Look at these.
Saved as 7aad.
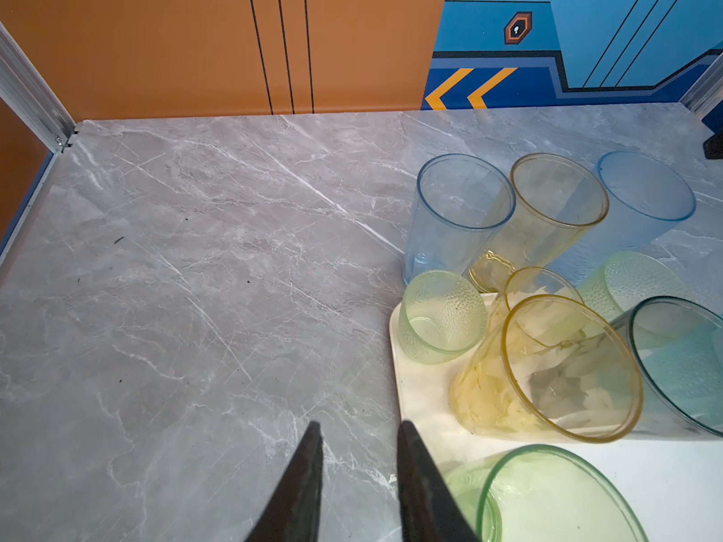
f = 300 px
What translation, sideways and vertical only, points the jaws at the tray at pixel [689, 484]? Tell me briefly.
I'd say 0.304 metres right and 0.205 metres down.
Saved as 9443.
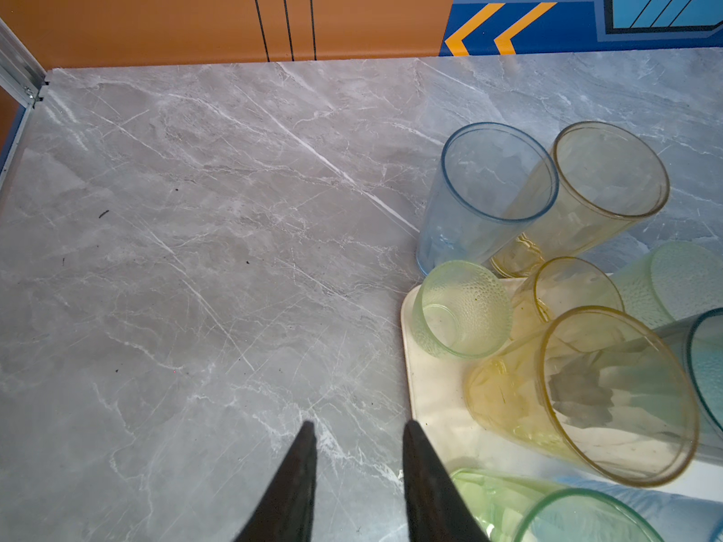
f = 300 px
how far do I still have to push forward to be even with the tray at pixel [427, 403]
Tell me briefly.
Something like 0.136 metres.
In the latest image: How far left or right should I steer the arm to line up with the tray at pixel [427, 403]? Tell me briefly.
I'd say 0.063 metres right.
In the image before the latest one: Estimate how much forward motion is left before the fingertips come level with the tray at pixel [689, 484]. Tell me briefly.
About 0.101 metres, forward only.
